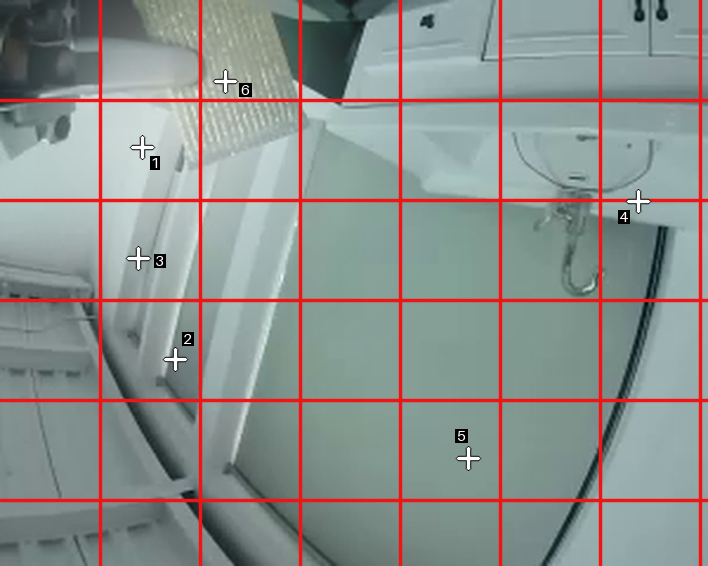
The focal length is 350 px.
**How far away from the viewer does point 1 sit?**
about 9.8 feet

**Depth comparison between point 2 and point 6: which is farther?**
point 2

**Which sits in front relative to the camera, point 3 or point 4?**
point 4

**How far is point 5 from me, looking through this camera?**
about 4.1 feet

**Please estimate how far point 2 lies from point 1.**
about 6.6 feet

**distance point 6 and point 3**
about 11.1 feet

